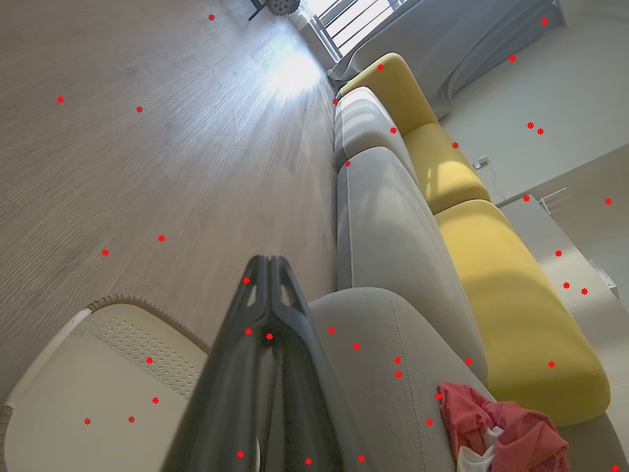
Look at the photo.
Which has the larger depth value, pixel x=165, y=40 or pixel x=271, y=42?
pixel x=271, y=42

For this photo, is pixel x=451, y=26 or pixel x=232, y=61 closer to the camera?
pixel x=232, y=61

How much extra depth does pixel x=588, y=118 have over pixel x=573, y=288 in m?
approx. 0.7 m

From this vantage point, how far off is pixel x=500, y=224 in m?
approx. 1.8 m

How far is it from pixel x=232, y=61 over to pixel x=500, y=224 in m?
approx. 1.6 m

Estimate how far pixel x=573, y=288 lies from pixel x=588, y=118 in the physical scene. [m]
approx. 1.4 m

